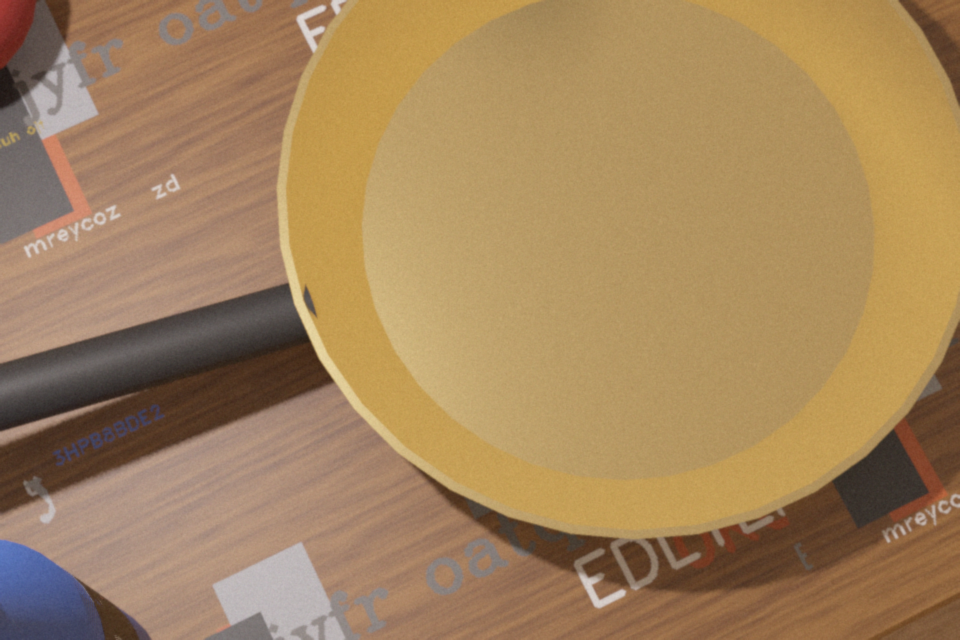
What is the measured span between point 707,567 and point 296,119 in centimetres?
21.1

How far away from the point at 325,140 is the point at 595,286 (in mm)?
110

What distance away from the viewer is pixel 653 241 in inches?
27.75

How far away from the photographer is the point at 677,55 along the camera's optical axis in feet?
2.38

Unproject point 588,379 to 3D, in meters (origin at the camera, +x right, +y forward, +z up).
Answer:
(0.038, 0.691, -0.021)

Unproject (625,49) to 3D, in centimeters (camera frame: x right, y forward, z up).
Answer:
(5.4, 72.4, 10.1)

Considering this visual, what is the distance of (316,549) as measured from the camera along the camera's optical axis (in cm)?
67.9

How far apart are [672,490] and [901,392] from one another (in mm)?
84

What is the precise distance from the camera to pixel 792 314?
69.8cm

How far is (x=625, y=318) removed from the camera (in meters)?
0.70

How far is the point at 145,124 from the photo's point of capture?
71.9 centimetres

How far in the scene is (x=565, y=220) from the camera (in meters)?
0.71

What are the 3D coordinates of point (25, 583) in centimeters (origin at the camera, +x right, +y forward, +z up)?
(-12.0, 51.4, -7.0)

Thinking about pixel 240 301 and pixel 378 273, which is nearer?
pixel 240 301

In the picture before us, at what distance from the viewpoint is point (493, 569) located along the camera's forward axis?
677 millimetres

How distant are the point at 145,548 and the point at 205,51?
0.612 ft

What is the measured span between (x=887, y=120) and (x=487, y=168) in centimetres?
14.5

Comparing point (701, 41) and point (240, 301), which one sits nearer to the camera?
point (240, 301)

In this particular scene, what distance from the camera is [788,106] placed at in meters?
0.72

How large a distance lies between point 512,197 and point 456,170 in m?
0.02
